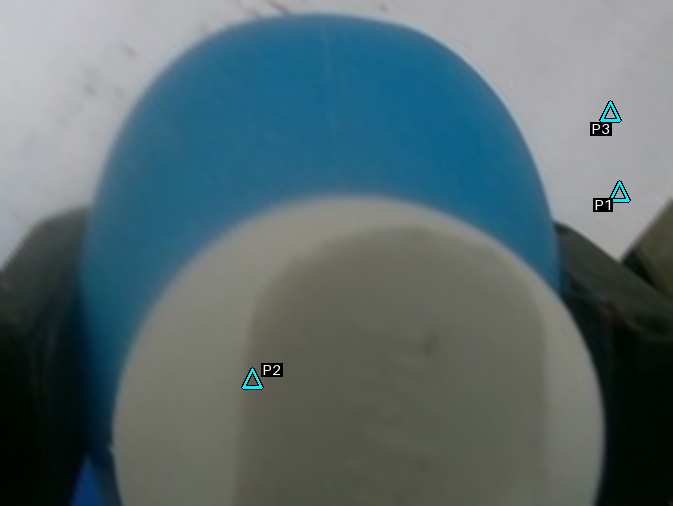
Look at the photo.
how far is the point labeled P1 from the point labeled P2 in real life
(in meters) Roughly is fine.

approx. 0.38m

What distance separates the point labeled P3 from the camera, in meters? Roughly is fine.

approx. 0.40m

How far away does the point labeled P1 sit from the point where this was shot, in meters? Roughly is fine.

approx. 0.40m

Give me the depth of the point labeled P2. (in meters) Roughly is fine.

approx. 0.06m

